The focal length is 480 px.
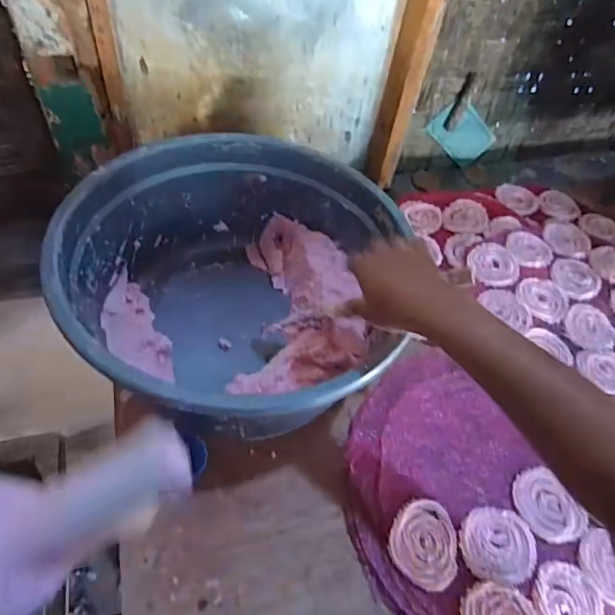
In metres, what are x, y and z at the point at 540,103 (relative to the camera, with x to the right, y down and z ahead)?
(0.506, -0.444, 1.045)

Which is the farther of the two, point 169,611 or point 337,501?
point 337,501

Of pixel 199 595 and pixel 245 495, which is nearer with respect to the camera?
pixel 199 595

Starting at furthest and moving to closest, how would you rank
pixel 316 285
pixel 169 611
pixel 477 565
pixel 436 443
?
pixel 316 285 → pixel 436 443 → pixel 477 565 → pixel 169 611

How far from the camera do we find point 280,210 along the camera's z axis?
748 mm

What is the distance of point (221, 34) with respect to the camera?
708 mm

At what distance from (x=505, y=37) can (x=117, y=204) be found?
2.532ft

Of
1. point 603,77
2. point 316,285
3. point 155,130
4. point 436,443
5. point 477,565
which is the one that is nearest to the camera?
point 477,565

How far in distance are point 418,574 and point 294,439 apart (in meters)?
0.196

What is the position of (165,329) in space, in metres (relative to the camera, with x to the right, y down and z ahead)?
(-0.204, 0.032, 0.699)

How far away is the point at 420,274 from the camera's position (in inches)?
16.73

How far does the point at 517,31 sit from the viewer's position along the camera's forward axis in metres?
0.900

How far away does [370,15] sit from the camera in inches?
29.23

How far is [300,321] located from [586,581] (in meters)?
0.428

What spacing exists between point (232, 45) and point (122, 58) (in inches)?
6.33

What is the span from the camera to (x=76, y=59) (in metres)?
0.630

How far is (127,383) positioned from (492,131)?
958 mm

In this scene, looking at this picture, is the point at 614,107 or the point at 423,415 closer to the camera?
the point at 423,415

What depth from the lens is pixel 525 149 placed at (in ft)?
3.626

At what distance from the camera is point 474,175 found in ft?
3.548

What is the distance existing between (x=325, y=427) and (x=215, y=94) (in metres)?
0.557

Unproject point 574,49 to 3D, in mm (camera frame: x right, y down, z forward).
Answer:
(526, -507, 945)

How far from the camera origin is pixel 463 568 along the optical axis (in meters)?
0.521
